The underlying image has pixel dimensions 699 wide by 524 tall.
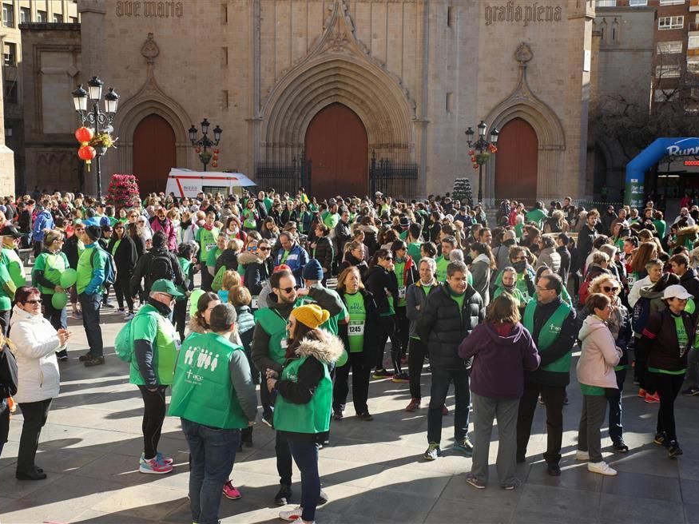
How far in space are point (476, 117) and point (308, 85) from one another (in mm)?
6702

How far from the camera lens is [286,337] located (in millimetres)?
6156

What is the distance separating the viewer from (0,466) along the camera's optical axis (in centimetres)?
671

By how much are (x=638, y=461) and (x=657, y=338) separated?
1.14 meters

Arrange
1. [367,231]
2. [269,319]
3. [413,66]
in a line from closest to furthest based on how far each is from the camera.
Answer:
[269,319]
[367,231]
[413,66]

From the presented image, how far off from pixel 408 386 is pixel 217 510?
4.52 metres

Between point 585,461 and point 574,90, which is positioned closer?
point 585,461

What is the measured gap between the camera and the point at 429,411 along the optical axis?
23.6 ft

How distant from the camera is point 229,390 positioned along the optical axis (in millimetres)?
5337

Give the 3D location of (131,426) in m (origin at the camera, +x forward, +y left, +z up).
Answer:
(7.81, 2.19, -1.65)

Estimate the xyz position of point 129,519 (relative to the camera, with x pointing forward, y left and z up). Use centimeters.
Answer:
(578, 163, -191)

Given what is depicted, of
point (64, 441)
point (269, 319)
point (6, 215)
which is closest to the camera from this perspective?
point (269, 319)

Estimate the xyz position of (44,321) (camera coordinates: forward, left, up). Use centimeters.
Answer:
(652, 256, -50)

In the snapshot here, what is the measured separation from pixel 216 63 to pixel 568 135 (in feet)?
46.5

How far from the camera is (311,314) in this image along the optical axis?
18.2 ft

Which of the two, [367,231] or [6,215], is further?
[6,215]

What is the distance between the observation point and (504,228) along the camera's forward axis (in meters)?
13.6

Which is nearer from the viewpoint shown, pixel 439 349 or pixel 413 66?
pixel 439 349

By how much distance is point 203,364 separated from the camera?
17.5 ft

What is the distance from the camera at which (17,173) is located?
3972cm

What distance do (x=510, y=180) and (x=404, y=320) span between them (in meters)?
23.0

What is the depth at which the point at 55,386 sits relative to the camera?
640 cm

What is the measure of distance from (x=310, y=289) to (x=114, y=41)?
2636cm
